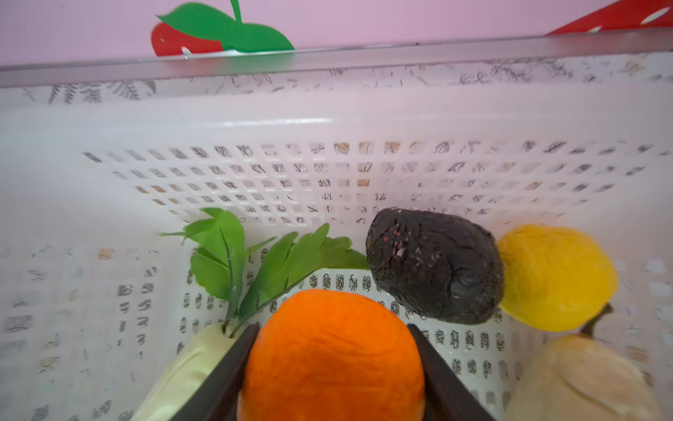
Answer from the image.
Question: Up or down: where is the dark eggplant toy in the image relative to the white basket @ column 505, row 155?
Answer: down

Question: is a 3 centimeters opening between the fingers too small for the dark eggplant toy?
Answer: yes

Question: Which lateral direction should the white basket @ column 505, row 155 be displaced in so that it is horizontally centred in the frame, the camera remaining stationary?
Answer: left

